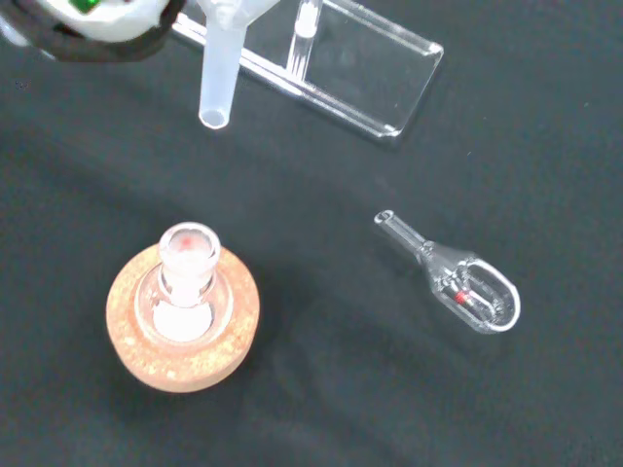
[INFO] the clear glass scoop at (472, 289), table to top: 17 mm
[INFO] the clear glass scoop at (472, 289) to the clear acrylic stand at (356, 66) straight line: 191 mm
